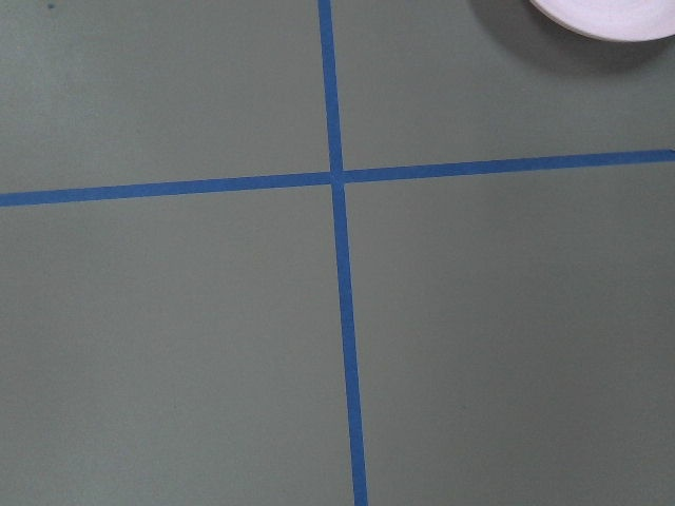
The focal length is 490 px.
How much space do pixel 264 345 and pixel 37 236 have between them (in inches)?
7.80

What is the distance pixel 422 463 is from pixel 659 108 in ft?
1.13

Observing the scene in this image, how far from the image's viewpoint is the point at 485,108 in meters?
0.40

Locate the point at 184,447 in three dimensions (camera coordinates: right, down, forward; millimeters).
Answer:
(-119, 149, 379)

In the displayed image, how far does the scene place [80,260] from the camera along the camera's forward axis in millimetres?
384

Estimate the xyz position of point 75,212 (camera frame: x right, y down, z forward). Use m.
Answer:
(-0.207, -0.034, 0.386)

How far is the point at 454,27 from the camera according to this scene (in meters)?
0.40

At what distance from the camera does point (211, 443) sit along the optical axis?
14.94 inches

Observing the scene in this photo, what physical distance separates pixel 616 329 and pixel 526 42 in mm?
242

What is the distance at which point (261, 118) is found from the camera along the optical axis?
392mm

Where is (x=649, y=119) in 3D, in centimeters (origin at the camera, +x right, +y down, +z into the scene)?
(25.3, -11.0, 39.6)

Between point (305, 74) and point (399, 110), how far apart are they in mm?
81

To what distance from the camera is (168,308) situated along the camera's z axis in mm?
384

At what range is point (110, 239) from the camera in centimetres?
38.5

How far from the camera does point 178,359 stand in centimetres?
38.2

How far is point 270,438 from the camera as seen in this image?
1.248ft

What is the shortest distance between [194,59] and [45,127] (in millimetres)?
130

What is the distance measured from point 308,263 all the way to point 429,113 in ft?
0.51
